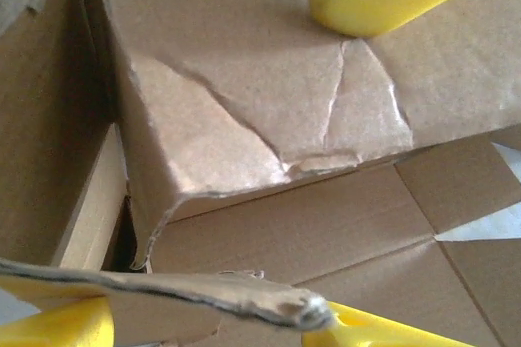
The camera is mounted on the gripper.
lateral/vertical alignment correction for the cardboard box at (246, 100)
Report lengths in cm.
0.5cm to the right and 5.6cm up in the gripper's frame.
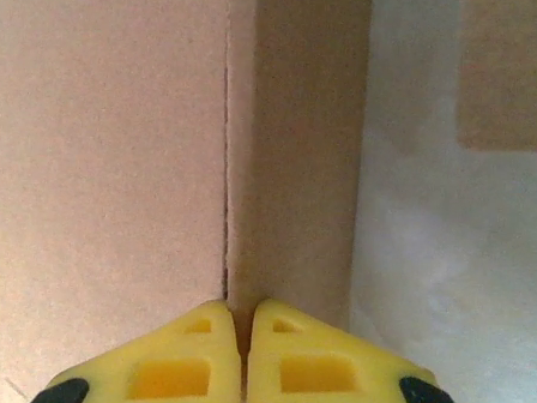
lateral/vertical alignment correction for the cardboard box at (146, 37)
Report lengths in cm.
2.0cm to the left and 5.1cm up in the gripper's frame.
